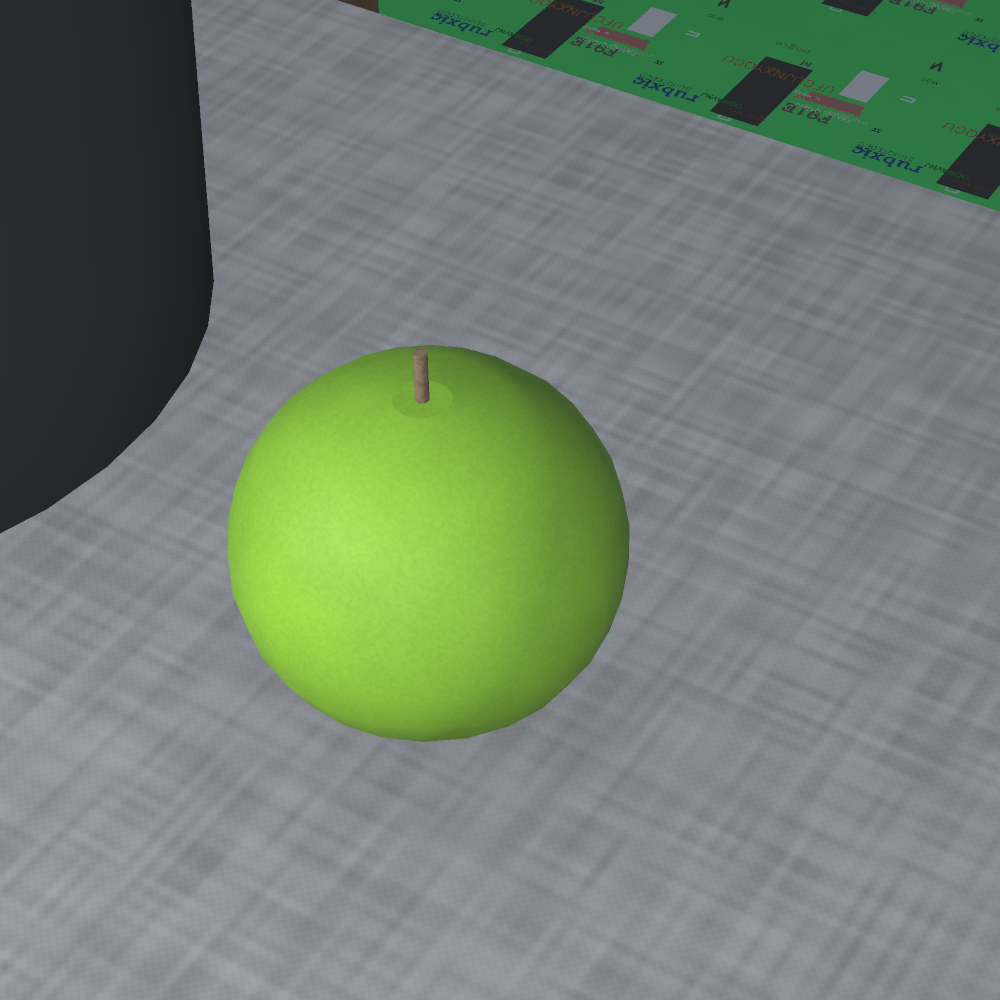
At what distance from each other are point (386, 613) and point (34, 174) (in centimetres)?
11.3

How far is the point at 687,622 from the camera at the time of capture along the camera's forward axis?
472 mm

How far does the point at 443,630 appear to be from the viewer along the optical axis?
408 millimetres

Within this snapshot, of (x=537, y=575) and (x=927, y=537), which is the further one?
(x=927, y=537)

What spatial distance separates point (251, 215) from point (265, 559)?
177 mm

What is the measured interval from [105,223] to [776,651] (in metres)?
0.153

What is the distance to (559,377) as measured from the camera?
0.529 meters

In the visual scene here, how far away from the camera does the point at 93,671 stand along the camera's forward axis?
0.464 m

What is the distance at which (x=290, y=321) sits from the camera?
1.789 ft

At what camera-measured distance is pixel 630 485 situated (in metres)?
0.502

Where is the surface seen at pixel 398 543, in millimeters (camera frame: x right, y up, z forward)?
(-17, -7, 406)

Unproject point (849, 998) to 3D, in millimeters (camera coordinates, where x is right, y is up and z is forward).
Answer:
(58, -82, 405)

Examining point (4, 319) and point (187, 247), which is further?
point (187, 247)

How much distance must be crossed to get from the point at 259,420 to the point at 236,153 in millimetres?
103

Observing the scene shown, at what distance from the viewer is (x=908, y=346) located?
0.535m

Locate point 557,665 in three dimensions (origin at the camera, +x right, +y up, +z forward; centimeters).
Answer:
(1.0, -2.8, 42.2)

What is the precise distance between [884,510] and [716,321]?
7.0 cm

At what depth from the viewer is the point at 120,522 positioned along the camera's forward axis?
49.6 centimetres

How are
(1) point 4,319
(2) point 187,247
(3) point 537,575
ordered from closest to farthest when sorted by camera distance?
(3) point 537,575 → (1) point 4,319 → (2) point 187,247

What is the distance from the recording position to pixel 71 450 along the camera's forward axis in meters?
0.497

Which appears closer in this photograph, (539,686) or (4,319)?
(539,686)

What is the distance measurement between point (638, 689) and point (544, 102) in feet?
0.668

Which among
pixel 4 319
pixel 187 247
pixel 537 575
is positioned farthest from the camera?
pixel 187 247
